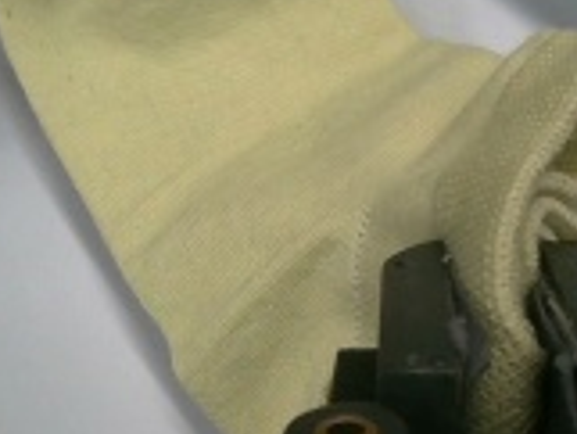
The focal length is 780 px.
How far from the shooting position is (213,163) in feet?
0.60

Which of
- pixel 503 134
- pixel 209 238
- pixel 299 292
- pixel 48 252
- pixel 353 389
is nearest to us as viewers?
pixel 353 389

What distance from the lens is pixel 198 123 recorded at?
0.618ft

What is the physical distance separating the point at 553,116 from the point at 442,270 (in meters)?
0.03

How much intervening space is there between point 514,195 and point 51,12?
0.14 metres

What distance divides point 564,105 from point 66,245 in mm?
138

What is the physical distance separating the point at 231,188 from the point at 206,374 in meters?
0.05

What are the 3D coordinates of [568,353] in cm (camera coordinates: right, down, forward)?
(2.9, 1.4, 7.7)

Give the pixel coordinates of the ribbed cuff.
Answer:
(560, 163)

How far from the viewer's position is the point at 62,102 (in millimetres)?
197

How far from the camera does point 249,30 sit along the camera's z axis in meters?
0.20

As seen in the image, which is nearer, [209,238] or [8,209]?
[209,238]

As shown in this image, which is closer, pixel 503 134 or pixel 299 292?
pixel 503 134

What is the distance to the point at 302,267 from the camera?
14.5 cm

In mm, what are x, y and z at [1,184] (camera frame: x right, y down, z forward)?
(-72, -8, 217)

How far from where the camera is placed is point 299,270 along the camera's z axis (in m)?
0.14

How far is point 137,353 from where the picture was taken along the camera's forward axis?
17.9cm

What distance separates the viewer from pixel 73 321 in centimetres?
18.8
